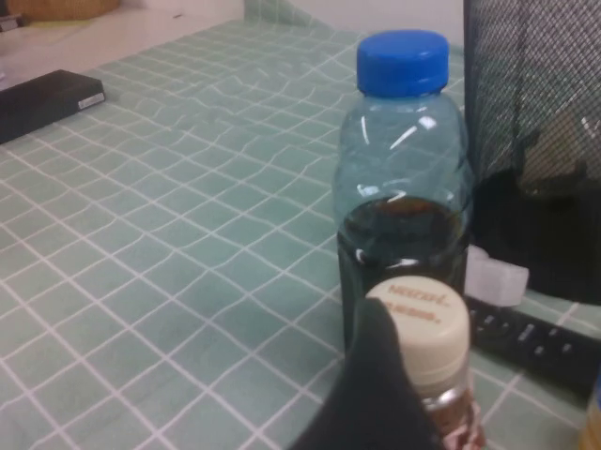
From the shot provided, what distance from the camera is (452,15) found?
2.833 ft

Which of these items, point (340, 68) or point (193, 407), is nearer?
point (193, 407)

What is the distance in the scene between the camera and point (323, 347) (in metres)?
0.349

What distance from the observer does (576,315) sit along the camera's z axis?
0.364 metres

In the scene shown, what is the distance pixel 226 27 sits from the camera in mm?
1010

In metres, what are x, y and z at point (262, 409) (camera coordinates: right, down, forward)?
(-0.020, 0.096, 0.318)

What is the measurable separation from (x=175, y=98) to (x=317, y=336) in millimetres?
457

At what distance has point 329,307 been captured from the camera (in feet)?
1.231

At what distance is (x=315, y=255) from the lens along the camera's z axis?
0.420 m

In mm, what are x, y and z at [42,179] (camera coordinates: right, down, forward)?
(-248, -56, 557)

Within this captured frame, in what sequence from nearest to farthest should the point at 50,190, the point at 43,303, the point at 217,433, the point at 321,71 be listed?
the point at 217,433 → the point at 43,303 → the point at 50,190 → the point at 321,71

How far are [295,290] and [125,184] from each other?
0.753ft

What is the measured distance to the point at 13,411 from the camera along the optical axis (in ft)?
1.069

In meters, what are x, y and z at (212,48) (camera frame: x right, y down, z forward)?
(-0.135, -0.297, 0.898)

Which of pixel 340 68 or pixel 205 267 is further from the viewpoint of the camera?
pixel 340 68

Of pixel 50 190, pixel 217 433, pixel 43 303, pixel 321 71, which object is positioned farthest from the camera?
pixel 321 71

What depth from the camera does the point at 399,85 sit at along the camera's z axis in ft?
0.830

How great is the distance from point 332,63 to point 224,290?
0.478 m

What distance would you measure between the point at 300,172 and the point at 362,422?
45.8cm

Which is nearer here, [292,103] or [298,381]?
[298,381]

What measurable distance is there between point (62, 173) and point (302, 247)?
10.99 inches

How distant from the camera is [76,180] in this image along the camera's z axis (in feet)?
1.798

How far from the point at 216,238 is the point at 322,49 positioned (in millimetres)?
487
